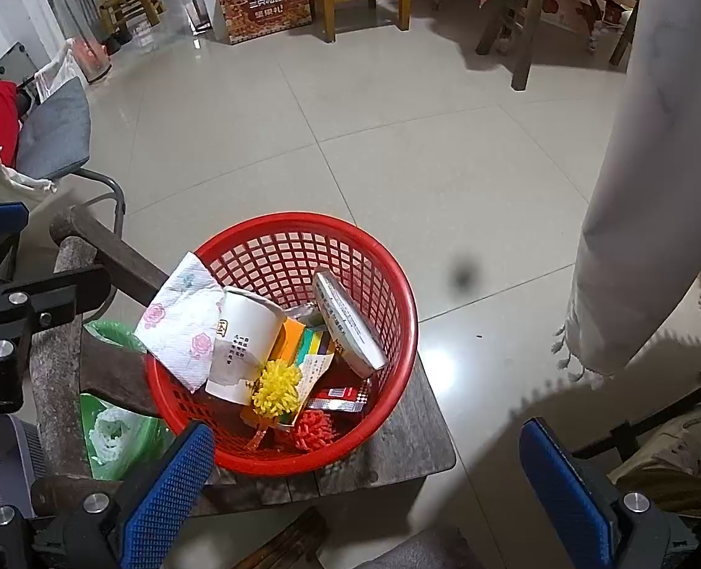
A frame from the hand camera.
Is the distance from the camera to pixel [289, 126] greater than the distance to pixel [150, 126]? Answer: No.
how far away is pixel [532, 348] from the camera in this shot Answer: 667 millimetres.
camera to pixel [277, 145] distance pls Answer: 1055 millimetres.
